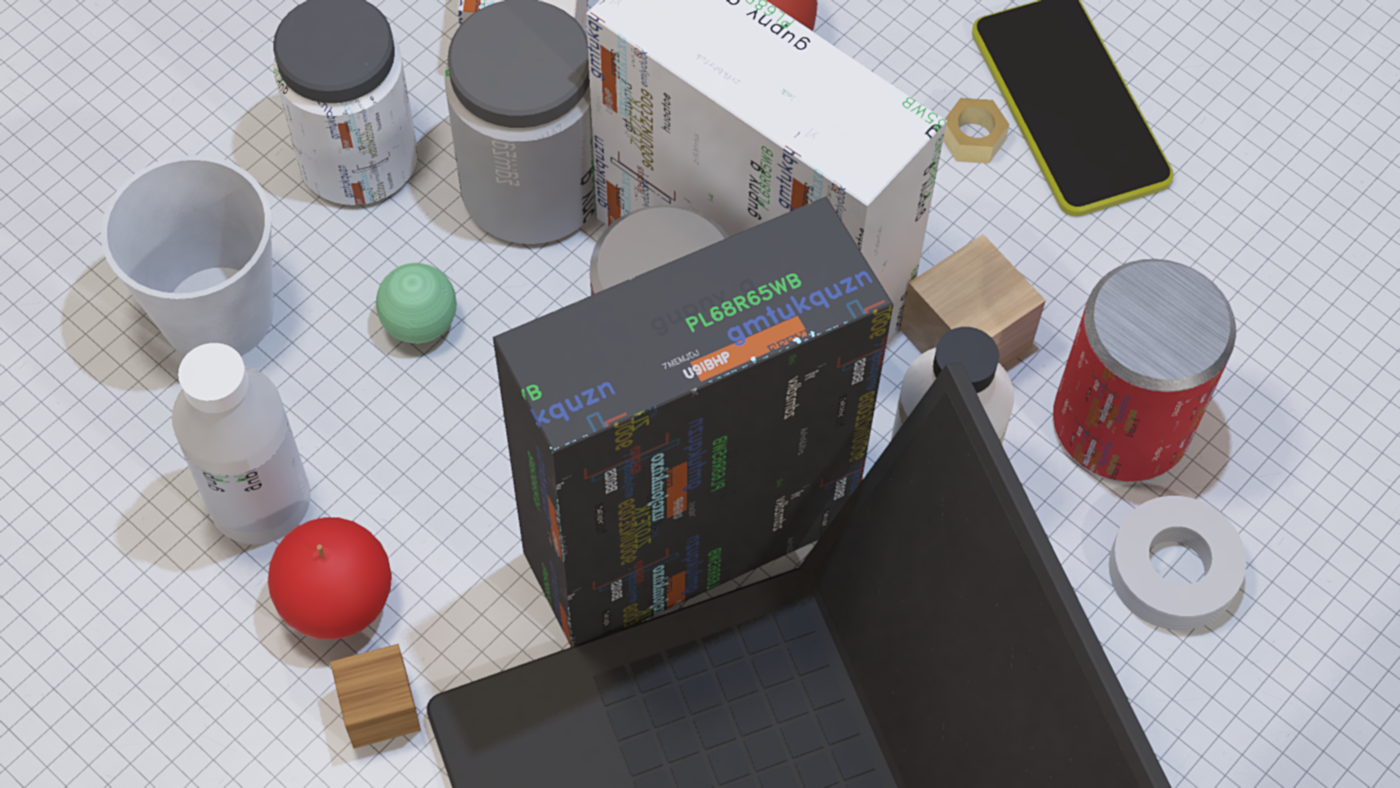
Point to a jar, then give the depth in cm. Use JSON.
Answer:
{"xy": [522, 120], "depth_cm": 112.6}

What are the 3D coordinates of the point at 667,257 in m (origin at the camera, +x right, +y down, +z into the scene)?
(-0.016, -0.067, 1.100)

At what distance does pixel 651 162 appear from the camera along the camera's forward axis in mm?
1144

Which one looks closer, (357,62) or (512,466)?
(512,466)

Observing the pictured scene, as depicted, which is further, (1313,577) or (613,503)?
(1313,577)

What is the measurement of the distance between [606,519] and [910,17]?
443mm

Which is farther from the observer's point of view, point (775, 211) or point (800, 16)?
point (800, 16)

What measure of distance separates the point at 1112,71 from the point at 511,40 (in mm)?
360

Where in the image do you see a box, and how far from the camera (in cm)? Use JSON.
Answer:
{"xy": [692, 418], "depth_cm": 95.6}

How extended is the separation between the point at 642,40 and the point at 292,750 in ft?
1.261

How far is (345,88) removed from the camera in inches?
45.08

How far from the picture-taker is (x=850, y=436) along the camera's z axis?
3.461ft

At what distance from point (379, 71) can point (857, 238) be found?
274mm

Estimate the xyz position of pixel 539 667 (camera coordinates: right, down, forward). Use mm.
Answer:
(-79, 135, 1104)

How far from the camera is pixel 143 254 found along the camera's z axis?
1172 mm

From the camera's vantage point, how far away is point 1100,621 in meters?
1.132

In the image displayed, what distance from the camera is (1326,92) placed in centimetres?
128.6

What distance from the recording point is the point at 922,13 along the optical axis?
51.51 inches

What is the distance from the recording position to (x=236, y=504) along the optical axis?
3.618ft
